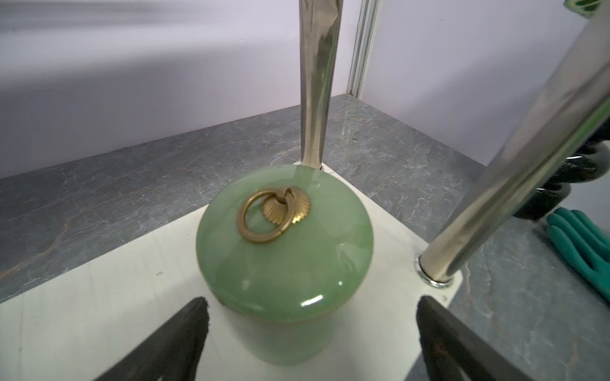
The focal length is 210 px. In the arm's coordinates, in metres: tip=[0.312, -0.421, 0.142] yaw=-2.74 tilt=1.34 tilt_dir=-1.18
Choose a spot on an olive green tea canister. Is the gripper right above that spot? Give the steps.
Olive green tea canister: at (284, 233)
Spot straight below the gripper: (307, 309)
Gap right in the picture ≈ -0.011 m
Gap up in the picture ≈ 0.015 m
Picture right, in the arm's axes = (cos(yaw), sin(yaw)) = (cos(-2.74), sin(-2.74)) = (-0.920, -0.391)
Picture up, in the arm's axes = (-sin(yaw), cos(yaw)) = (0.391, -0.920)
Move = gap right × picture right + gap up × picture up = -0.011 × (-0.920, -0.391) + 0.015 × (0.391, -0.920) = (0.016, -0.009) m
New position = tip + move = (0.312, -0.421) + (0.016, -0.009) = (0.328, -0.430) m
Length of the move = √(0.016² + (-0.009)²) = 0.018 m
Lined up (within 0.02 m)? 0.018 < 0.02, so yes
